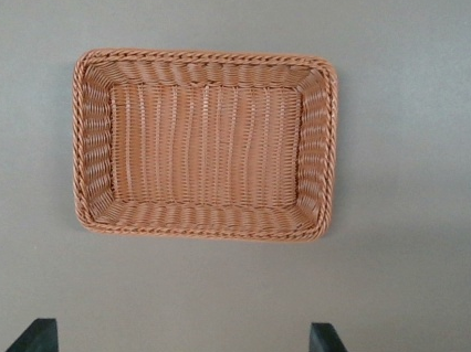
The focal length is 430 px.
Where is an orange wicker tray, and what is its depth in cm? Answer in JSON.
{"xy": [199, 144], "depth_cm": 61.9}
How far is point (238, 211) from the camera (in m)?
0.625
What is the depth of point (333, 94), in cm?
54.9
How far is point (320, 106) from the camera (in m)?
0.570
